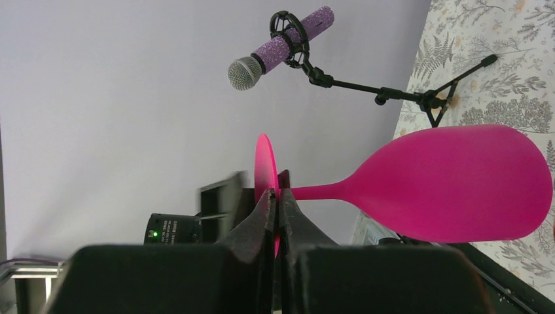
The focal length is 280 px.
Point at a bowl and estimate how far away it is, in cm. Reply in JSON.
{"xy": [458, 180], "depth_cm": 15.9}
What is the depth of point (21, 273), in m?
0.714
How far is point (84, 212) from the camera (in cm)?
71.4
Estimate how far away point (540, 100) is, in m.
0.405
